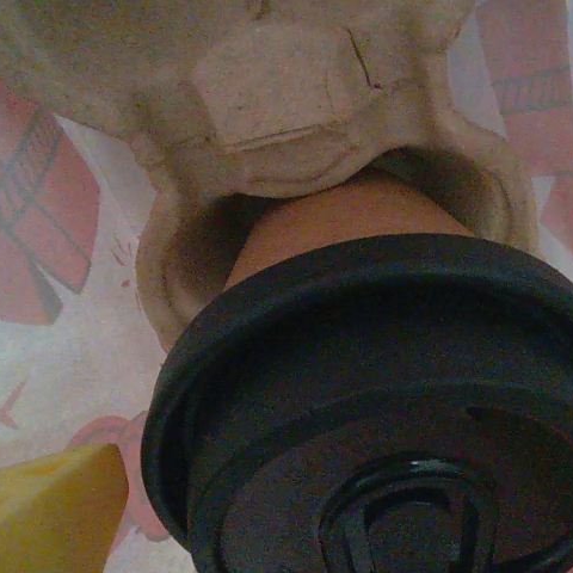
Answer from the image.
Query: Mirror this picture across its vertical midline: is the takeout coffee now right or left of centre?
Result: left
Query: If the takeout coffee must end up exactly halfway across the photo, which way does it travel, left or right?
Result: left
